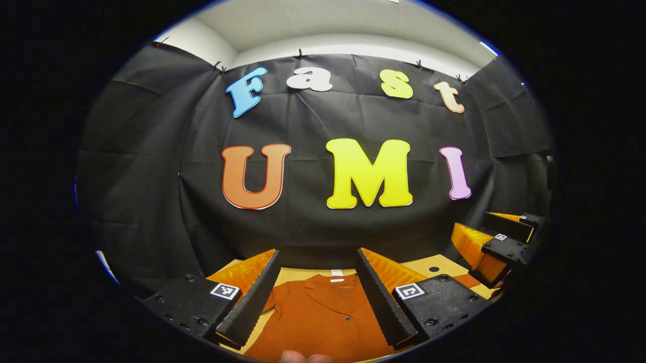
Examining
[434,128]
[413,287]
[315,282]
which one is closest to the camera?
[413,287]

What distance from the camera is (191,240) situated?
22.86 inches

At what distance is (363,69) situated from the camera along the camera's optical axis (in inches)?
24.71

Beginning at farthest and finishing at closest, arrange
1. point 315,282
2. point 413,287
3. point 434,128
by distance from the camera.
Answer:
point 434,128 > point 315,282 > point 413,287

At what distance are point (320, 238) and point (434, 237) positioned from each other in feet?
1.792

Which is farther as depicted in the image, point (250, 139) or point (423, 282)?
point (250, 139)

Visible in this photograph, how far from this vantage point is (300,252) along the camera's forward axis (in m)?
0.611

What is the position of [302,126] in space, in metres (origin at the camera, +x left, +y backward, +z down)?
(0.076, -0.626, -0.277)

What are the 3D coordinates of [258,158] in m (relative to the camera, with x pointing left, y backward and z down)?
(0.261, -0.628, -0.127)

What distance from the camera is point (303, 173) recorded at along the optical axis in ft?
1.987

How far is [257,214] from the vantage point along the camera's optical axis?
23.69 inches

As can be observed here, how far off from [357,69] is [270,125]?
58.4 cm

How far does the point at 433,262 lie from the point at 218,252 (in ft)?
3.622

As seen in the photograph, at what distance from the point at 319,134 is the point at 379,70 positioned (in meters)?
0.593

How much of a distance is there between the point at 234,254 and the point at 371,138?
2.914 feet

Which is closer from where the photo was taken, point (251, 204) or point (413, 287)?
point (413, 287)

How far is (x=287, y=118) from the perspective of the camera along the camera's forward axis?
0.633m

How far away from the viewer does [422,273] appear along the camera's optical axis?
1.660 ft

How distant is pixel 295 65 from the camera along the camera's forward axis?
65.0 cm

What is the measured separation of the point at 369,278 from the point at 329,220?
489 millimetres

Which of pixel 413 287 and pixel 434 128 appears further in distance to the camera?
pixel 434 128

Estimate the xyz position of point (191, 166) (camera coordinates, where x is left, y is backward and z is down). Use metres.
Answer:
(0.639, -0.598, -0.105)

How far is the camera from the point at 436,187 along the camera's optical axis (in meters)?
0.556
